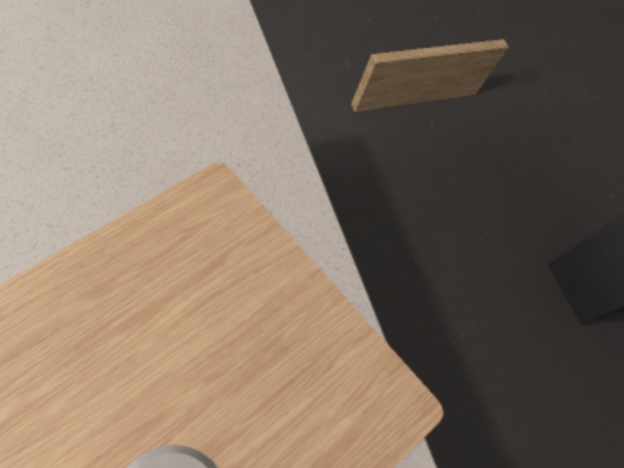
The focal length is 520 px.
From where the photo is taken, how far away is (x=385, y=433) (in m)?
0.387

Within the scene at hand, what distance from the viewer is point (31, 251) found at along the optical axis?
393 millimetres

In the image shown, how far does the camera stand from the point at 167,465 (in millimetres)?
224

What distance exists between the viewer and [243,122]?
1.643 ft

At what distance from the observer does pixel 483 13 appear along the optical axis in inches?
86.46

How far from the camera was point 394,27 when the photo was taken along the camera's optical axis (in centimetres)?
204.3

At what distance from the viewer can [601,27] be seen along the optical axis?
2316mm

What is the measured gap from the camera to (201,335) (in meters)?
0.391

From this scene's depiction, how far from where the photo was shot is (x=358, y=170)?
1.678 meters

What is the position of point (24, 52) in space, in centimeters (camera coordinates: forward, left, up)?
(48.4, 27.3, 17.1)
